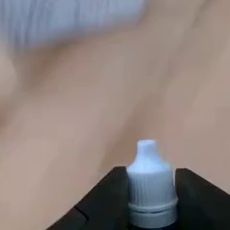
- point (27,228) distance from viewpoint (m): 0.231
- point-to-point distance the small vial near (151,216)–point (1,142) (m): 0.222
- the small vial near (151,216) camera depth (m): 0.087
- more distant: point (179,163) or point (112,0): point (112,0)
